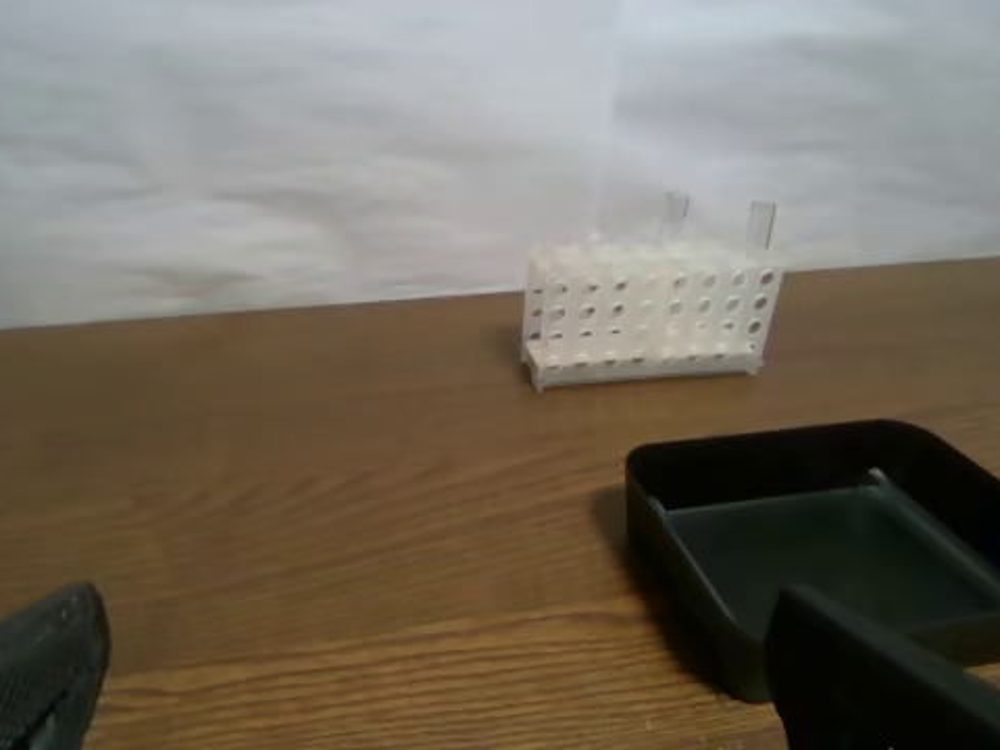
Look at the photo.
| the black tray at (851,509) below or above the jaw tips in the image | Above. |
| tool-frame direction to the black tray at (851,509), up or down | Down. |
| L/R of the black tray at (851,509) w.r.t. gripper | Right. |
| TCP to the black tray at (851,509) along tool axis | 242 mm. |
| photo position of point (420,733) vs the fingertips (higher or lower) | Lower. |
